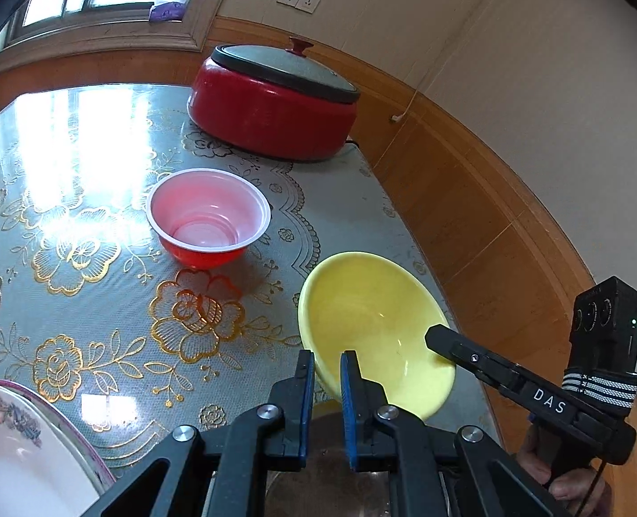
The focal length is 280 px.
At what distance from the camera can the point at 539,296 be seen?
2.404 feet

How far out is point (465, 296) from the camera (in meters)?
1.029

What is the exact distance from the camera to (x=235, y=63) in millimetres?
333

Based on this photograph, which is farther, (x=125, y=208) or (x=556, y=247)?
(x=556, y=247)

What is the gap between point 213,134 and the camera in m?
0.402

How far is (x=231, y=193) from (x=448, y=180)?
1155 millimetres

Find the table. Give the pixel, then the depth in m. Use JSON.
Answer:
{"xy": [104, 260], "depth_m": 0.208}

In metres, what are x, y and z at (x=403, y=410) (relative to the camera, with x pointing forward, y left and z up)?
(0.075, -0.027, -0.048)

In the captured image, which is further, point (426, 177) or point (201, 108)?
point (426, 177)

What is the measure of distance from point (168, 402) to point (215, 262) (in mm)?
123

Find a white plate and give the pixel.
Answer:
(19, 461)

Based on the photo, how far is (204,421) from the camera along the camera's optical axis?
16.6 cm

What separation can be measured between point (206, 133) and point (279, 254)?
0.291m

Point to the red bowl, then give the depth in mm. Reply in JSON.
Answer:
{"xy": [206, 216], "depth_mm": 280}

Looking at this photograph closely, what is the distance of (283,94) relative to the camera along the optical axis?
359 mm

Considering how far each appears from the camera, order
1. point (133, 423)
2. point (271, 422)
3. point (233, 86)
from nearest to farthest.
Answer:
1. point (271, 422)
2. point (133, 423)
3. point (233, 86)

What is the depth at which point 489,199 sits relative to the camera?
3.133ft

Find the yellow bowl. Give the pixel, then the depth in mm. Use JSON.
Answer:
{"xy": [372, 318], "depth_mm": 196}

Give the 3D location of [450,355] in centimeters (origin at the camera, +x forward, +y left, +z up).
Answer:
(15.8, -8.8, -6.3)

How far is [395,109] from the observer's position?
135.6 cm

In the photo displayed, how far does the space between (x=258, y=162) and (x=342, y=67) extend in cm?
106.8
